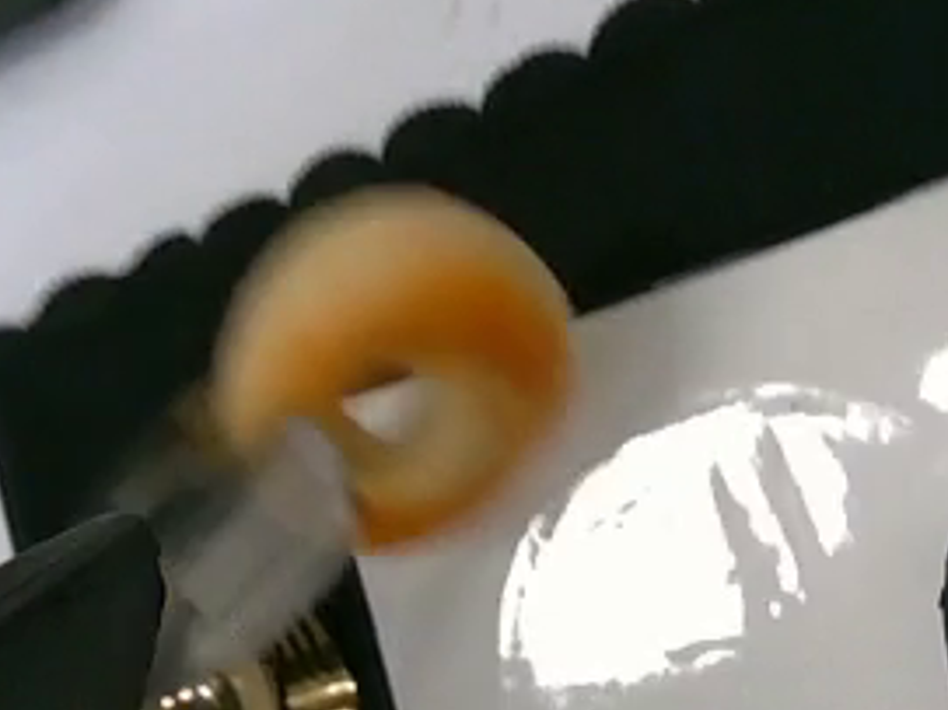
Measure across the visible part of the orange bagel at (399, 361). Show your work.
True size ≈ 7.9 cm
Endpoints: (267, 255), (518, 456)
Size in the image = √((518 - 267)² + (456 - 255)²) = 322 px
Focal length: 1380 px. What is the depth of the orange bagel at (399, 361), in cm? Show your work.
Depth = focal length × true size / size in the image = 1380 × 7.9 / 322 = 33.9 cm
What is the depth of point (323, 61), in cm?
45.6
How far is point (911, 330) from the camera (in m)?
0.369
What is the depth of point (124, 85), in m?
0.479
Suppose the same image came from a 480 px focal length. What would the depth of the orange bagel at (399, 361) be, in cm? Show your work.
Depth = focal length × true size / size in the image = 480 × 7.9 / 322 = 11.8 cm
